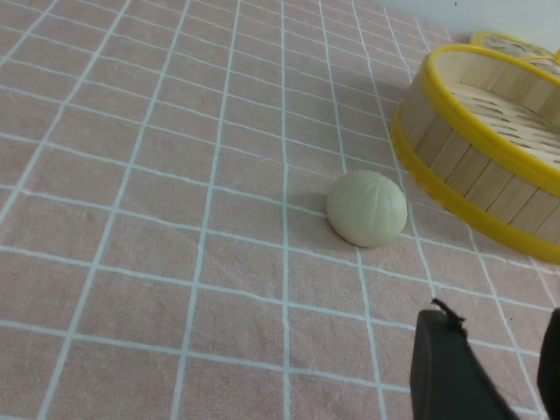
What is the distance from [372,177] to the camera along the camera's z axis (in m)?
0.325

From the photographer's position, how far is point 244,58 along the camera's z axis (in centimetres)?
46.9

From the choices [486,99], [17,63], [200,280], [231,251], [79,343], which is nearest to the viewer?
[79,343]

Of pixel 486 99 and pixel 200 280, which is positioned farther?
pixel 486 99

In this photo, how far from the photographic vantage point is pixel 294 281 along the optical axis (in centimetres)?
29.1

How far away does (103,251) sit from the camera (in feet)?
0.867

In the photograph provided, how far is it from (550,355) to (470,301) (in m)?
0.229

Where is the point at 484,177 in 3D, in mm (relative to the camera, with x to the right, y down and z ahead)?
(144, -23, 369)

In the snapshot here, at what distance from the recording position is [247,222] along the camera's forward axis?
12.35 inches

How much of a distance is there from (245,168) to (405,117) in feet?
0.527

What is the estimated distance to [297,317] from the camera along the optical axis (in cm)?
27.2

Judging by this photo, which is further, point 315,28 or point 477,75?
point 315,28

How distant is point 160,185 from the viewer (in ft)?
1.026

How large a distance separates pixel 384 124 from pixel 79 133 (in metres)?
0.259

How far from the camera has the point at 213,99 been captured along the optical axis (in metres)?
0.403

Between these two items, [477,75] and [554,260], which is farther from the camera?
[477,75]

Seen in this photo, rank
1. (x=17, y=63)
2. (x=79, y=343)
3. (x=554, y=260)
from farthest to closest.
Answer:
(x=554, y=260), (x=17, y=63), (x=79, y=343)

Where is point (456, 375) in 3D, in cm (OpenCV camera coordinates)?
(3.0, 2.8, 8.9)

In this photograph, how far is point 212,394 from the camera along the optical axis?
0.742ft

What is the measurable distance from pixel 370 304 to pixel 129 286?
0.131m

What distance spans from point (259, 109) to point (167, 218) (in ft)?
0.506

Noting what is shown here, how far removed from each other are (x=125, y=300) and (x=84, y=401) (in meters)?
0.051

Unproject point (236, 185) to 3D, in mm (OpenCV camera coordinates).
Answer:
(-28, -15, 336)
